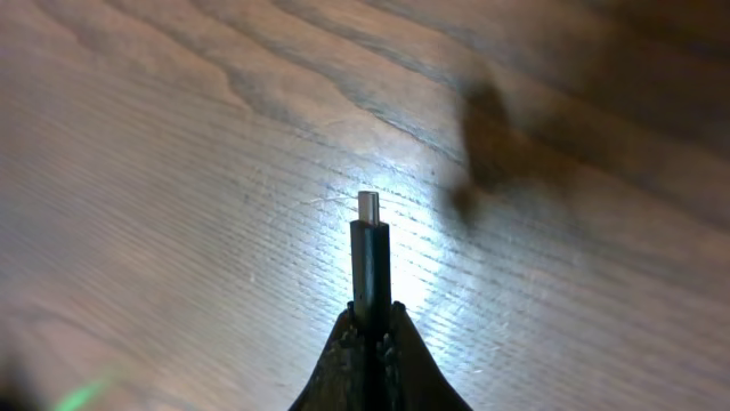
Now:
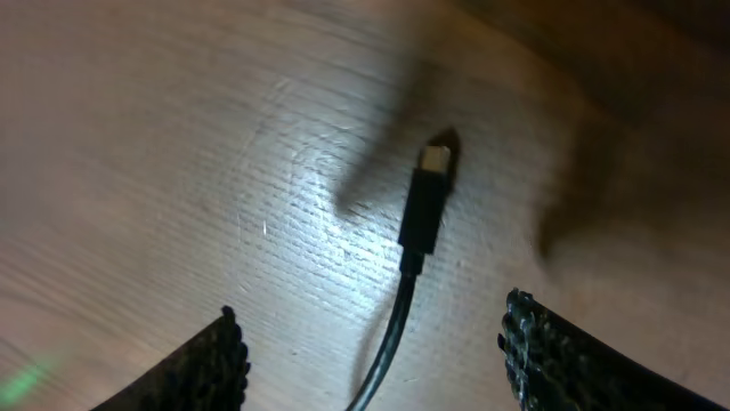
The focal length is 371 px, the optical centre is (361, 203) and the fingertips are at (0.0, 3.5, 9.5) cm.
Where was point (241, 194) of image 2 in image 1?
[234, 249]
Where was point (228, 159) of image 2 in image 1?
[224, 221]
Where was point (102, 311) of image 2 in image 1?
[134, 339]
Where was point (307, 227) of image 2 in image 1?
[282, 277]
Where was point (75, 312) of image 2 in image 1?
[114, 339]
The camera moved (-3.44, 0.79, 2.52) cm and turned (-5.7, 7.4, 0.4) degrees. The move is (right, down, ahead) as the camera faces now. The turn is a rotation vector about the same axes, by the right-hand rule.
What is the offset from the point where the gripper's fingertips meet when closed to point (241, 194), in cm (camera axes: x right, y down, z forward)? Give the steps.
Same point in image 1: (234, 249)
Lens distortion: small
Corrected for the turn = (234, 249) rotated by (5.7, -7.4, -0.4) degrees = (179, 214)
Parallax in x = 179 - 241 = -62 px
Pixels from centre = 179 - 361 = -182 px
Depth = (focal length * move right - pixels from centre * move ahead) / parallax = (371 * (-3.44) - (-182) * 2.52) / (-62) = (-1276.24 - (-458.64)) / (-62) = -817.6 / (-62) = 13.2 cm
Right of the camera = (x - centre x) * depth / focal length = (241 - 361) * 13.2 / 371 = -4.3 cm
Down from the camera = (y - centre y) * depth / focal length = (194 - 203) * 13.2 / 371 = -0.3 cm
From the fingertips = (right, down, depth) - fingertips = (-4.3, -0.3, 13.2) - (0.0, 3.5, 9.5) = (-4.3, -3.8, 3.7) cm
Between the fingers? no
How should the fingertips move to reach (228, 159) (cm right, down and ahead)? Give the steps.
Same point in image 1: (224, 221)
Lens distortion: small
Corrected for the turn = (224, 221) rotated by (5.7, -7.4, -0.4) degrees = (166, 185)
Parallax in x = 166 - 228 = -62 px
Pixels from centre = 166 - 361 = -195 px
Depth = (focal length * move right - pixels from centre * move ahead) / parallax = (371 * (-3.44) - (-195) * 2.52) / (-62) = (-1276.24 - (-491.4)) / (-62) = -784.84 / (-62) = 12.7 cm
Right of the camera = (x - centre x) * depth / focal length = (228 - 361) * 12.7 / 371 = -4.6 cm
Down from the camera = (y - centre y) * depth / focal length = (159 - 203) * 12.7 / 371 = -1.5 cm
From the fingertips = (right, down, depth) - fingertips = (-4.6, -1.5, 12.7) - (0.0, 3.5, 9.5) = (-4.6, -5.0, 3.2) cm
Between the fingers? no
